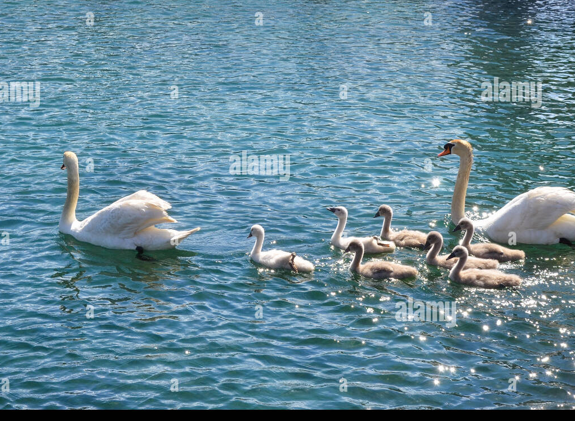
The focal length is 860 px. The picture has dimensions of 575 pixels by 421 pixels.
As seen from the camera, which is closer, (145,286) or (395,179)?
(145,286)

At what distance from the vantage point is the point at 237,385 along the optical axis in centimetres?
1090

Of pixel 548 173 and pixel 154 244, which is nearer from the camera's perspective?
pixel 154 244

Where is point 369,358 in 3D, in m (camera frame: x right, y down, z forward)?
(1.09, 1.96, 11.48)

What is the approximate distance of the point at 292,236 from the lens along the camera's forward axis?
15.1 meters

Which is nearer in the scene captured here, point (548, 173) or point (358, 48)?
point (548, 173)

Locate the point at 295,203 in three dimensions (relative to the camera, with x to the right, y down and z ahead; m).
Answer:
(0.15, -0.14, 16.55)

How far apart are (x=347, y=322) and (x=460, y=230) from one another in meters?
4.08

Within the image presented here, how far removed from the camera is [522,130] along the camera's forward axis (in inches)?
820

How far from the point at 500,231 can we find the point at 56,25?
65.1ft

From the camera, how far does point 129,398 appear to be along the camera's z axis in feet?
34.5

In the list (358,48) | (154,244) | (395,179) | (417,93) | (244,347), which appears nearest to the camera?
(244,347)

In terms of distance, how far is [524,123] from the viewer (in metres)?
21.4

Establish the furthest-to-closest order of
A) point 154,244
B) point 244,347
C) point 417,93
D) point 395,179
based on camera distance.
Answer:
1. point 417,93
2. point 395,179
3. point 154,244
4. point 244,347

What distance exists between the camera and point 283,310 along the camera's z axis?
12.6 meters

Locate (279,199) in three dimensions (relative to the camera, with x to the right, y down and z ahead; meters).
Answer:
(-0.16, -0.22, 16.71)

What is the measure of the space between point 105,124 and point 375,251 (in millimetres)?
9043

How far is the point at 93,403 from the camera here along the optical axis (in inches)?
409

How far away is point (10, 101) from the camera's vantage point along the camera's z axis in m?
22.1

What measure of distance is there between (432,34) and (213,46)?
304 inches

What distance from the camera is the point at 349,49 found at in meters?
27.9

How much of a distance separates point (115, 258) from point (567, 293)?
7.21 metres

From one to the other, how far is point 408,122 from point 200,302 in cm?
1022
